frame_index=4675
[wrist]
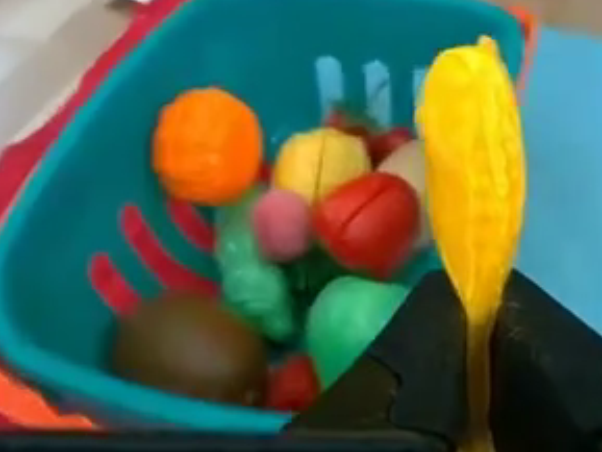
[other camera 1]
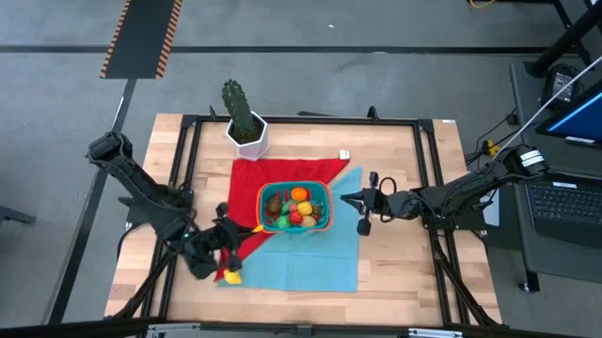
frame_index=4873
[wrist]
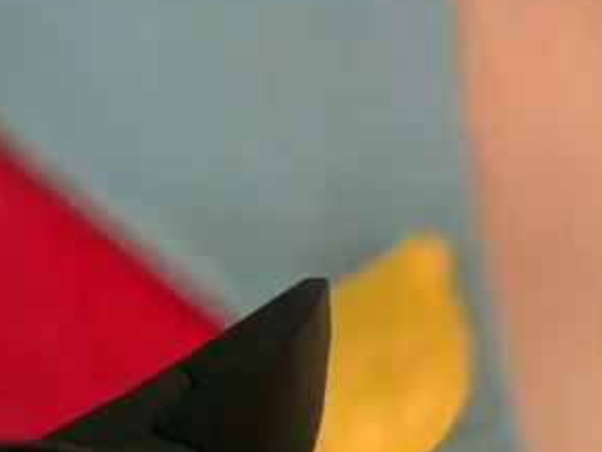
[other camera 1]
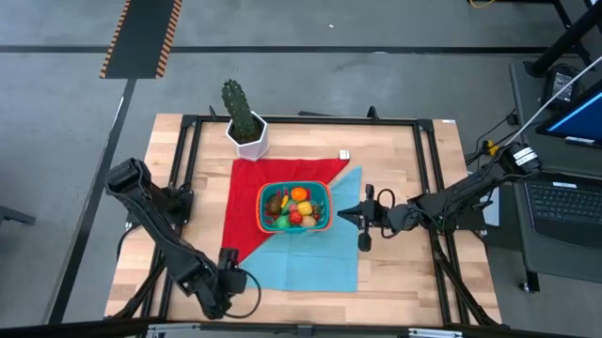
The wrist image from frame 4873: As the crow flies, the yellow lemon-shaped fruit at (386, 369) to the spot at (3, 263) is eleven centimetres.
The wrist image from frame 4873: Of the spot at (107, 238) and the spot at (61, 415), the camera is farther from the spot at (107, 238).
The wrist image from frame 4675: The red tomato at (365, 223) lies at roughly twenty-seven centimetres from the camera.
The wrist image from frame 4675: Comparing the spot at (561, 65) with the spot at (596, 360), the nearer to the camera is the spot at (596, 360).
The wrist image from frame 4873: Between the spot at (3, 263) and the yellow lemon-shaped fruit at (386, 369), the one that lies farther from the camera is the spot at (3, 263).
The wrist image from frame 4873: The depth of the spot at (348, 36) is eighteen centimetres.
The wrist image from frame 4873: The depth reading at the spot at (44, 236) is nineteen centimetres.
